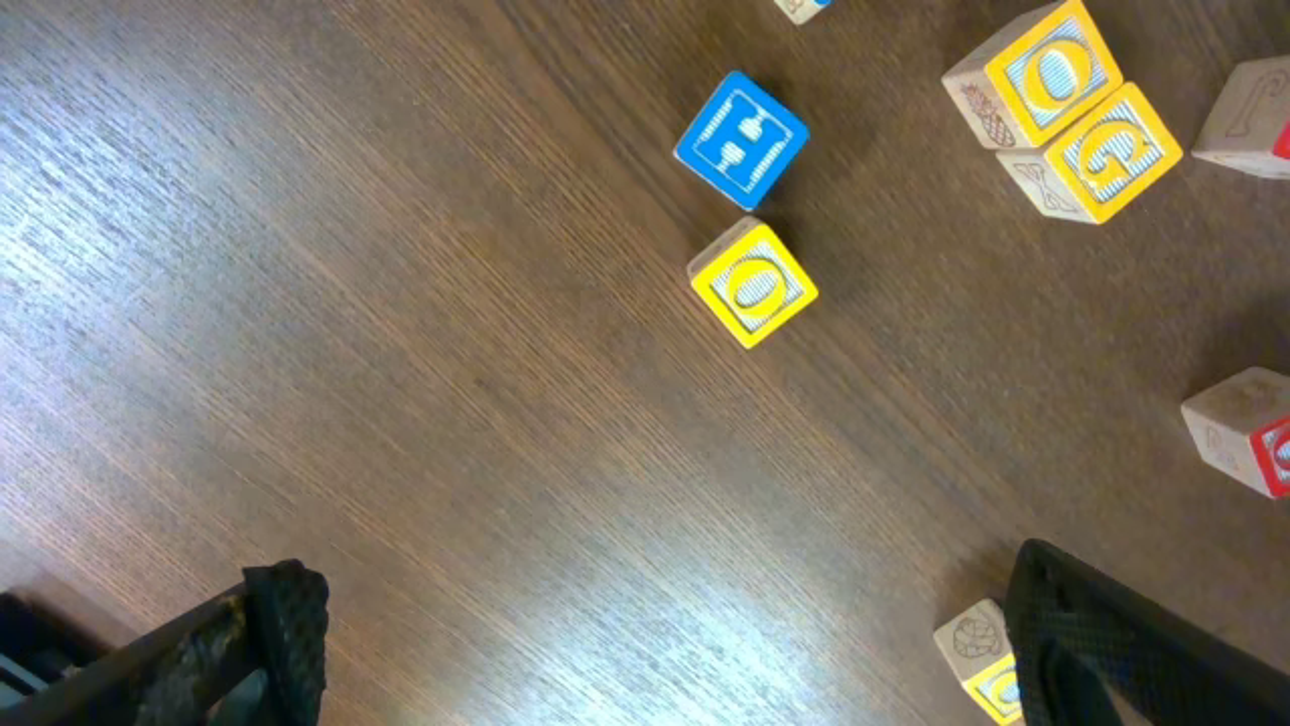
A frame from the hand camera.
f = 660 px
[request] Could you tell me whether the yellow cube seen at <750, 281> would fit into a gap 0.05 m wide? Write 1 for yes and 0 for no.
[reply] 1
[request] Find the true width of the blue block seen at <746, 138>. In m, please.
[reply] 0.031 m
